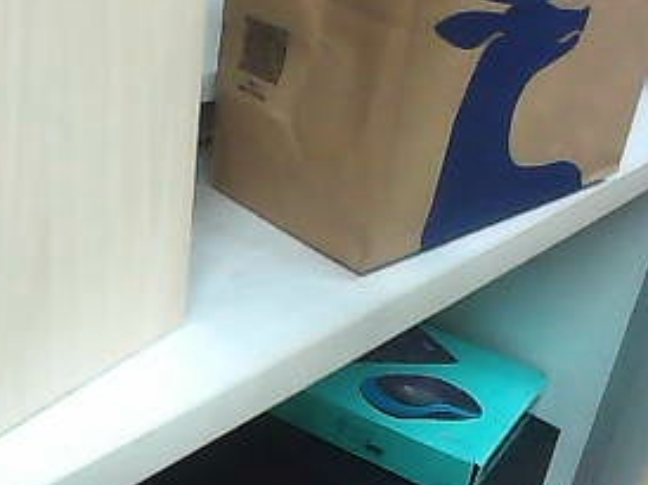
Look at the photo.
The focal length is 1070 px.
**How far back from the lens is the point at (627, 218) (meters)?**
approx. 0.830 m

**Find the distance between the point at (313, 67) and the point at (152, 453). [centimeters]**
approx. 19.1 cm

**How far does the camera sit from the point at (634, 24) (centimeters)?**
approx. 57.5 cm

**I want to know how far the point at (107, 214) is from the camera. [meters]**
approx. 0.369 m

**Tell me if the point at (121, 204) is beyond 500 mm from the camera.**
nope

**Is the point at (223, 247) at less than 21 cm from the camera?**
nope

